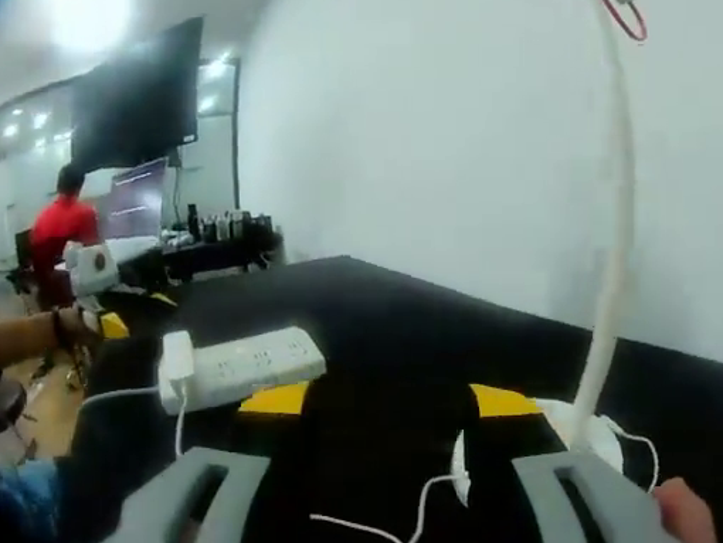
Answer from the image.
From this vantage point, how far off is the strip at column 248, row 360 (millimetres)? around 317 millimetres
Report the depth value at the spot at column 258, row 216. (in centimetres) around 151 centimetres
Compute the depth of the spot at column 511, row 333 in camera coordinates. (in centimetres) around 39 centimetres
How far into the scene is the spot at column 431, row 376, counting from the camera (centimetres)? around 32 centimetres
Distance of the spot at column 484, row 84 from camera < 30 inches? yes
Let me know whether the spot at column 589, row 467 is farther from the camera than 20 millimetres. yes
